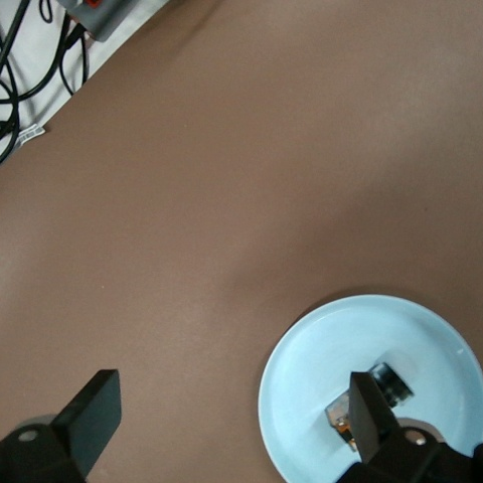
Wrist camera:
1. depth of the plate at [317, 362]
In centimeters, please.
The camera is 33.1 centimeters from the plate at [317, 362].
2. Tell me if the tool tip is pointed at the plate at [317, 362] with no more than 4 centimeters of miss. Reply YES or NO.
NO
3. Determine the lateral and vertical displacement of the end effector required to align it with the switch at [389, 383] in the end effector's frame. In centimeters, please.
The alignment correction needed for the switch at [389, 383] in the gripper's own frame is 11.4 centimeters to the right and 6.0 centimeters down.
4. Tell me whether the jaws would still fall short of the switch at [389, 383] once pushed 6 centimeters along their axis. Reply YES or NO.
YES
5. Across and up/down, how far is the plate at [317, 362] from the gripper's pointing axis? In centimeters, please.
Aligning the claw with the plate at [317, 362] in the gripper frame takes 5.9 centimeters to the right and 5.2 centimeters down.
